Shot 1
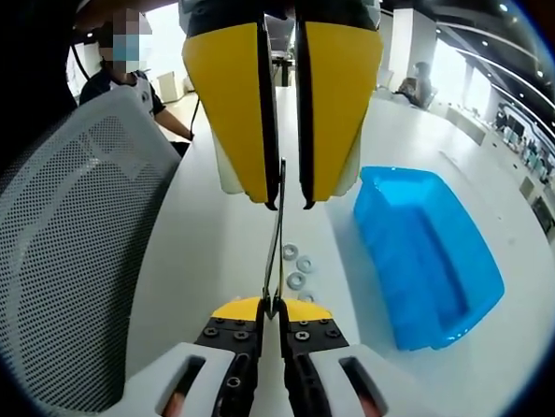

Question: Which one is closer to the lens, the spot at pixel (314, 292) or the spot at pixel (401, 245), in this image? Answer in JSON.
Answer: {"estimate": "spot at pixel (401, 245)"}

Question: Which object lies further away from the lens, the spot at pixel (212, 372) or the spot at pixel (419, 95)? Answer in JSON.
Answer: {"estimate": "spot at pixel (419, 95)"}

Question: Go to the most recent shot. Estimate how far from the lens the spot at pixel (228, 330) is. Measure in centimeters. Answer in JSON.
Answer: {"estimate_cm": 7.0}

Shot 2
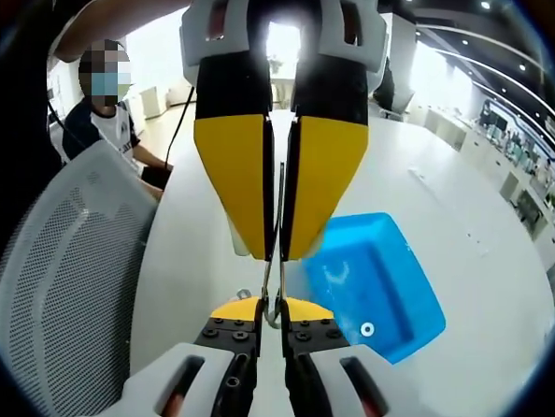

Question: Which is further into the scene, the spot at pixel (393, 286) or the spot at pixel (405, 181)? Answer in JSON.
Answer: {"estimate": "spot at pixel (405, 181)"}

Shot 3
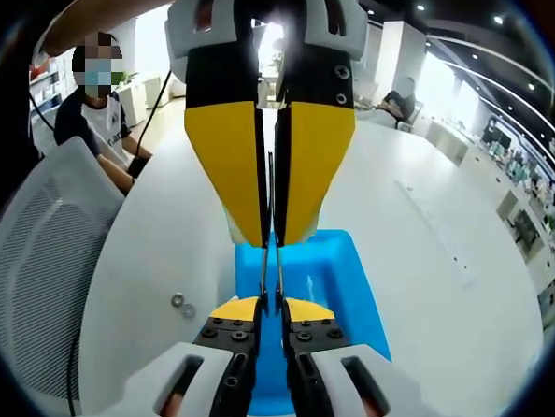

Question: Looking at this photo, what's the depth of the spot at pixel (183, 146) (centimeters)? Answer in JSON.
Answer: {"estimate_cm": 42.3}

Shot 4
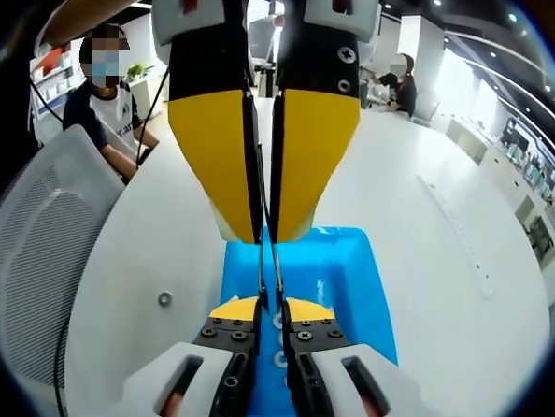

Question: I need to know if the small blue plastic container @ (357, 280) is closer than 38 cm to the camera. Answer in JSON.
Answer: {"estimate": true}

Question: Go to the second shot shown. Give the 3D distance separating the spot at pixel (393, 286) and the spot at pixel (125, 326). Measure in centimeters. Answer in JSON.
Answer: {"estimate_cm": 34.5}

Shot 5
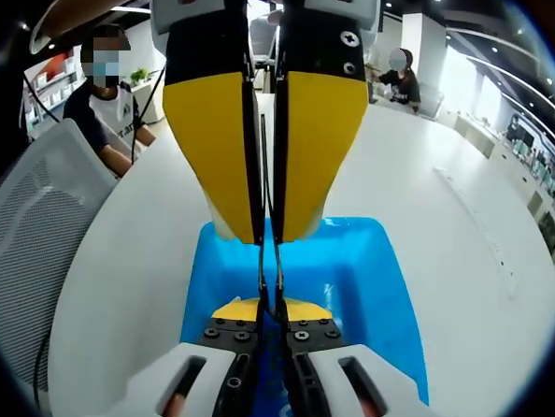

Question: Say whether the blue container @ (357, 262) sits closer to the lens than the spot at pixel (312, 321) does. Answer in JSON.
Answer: {"estimate": false}

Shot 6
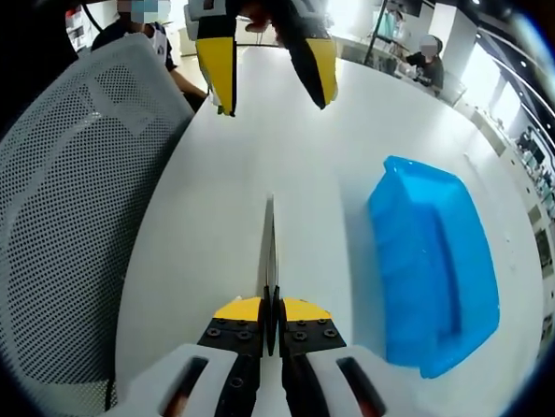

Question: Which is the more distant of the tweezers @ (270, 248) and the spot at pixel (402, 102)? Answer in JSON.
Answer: {"estimate": "spot at pixel (402, 102)"}

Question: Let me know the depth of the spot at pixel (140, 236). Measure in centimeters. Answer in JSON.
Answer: {"estimate_cm": 13.6}

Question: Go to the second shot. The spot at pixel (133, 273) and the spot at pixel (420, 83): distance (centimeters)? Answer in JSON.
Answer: {"estimate_cm": 457.1}

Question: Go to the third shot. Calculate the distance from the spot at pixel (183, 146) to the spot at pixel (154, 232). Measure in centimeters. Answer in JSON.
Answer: {"estimate_cm": 26.6}

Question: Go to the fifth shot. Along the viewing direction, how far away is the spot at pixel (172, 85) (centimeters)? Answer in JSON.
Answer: {"estimate_cm": 3.7}

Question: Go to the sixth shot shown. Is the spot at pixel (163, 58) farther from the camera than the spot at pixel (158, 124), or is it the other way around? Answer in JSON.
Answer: {"estimate": "spot at pixel (163, 58)"}

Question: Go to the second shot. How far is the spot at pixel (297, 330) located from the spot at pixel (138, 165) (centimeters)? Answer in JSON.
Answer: {"estimate_cm": 95.0}

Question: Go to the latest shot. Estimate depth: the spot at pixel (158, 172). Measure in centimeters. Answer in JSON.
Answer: {"estimate_cm": 20.0}

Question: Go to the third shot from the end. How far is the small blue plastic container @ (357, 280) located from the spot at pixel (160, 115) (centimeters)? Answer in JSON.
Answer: {"estimate_cm": 339.7}

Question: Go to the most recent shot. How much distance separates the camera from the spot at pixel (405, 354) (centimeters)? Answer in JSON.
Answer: {"estimate_cm": 8.5}

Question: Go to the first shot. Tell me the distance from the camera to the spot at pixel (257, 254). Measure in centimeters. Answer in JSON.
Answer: {"estimate_cm": 16.6}

